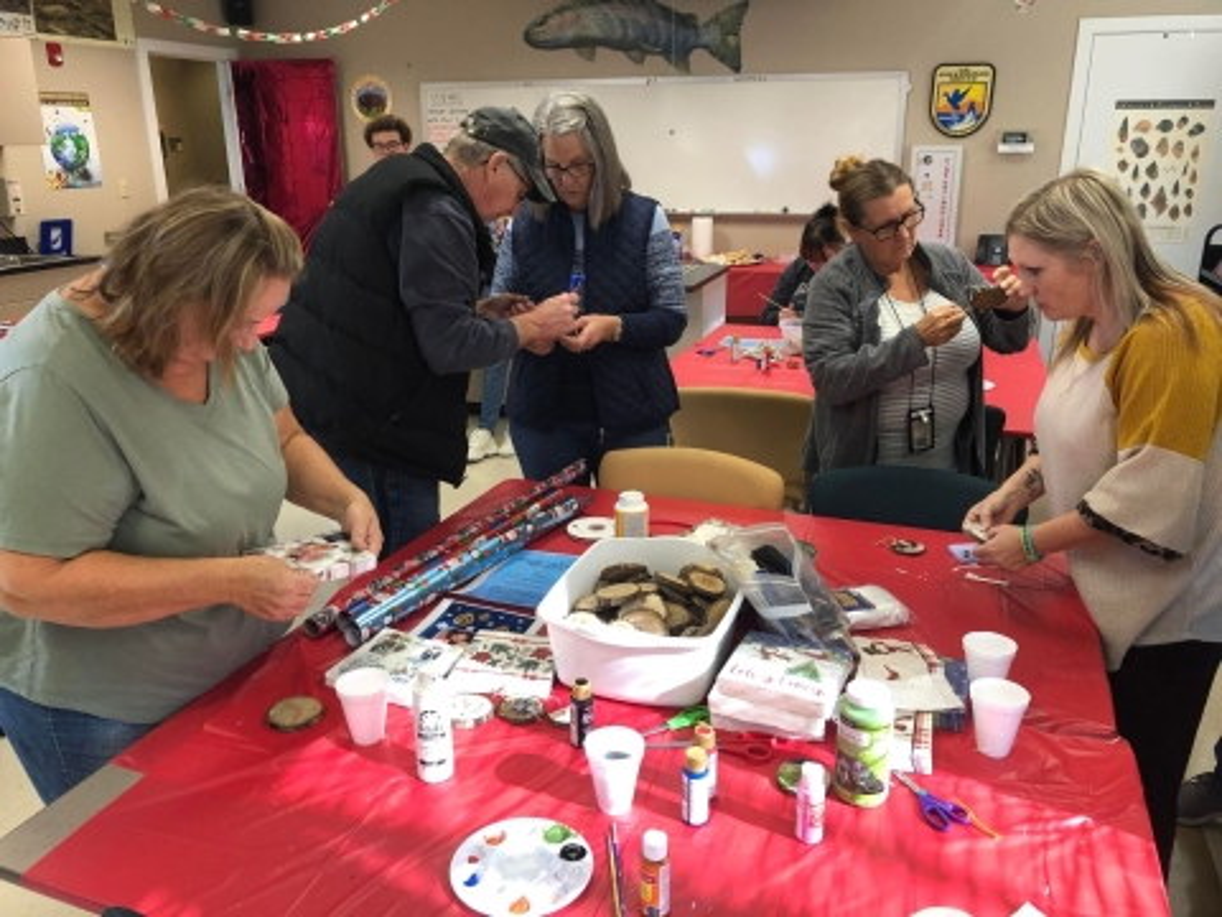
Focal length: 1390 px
Operator: Determine whether the disposable cup at pixel <614, 767> or the paint bottle at pixel <864, 742> is larger by longest dimension.
Robot: the paint bottle
Operator: Edge to edge, how wide is the paint bottle at pixel <864, 742>? A rough figure will do. Say it as you would aloud.
Robot: six centimetres
Operator: How far should the jaws open to grab the glue bottle at pixel <431, 727>? A rough figure will do. Say it as you would aloud.
Robot: four centimetres
Operator: The glue bottle at pixel <431, 727> length? A rough figure will do. Say it as you would aloud.
Robot: fourteen centimetres
Operator: need width of the white plastic bin
A rough figure will do. Say it as you would aloud.
Robot: twenty-four centimetres
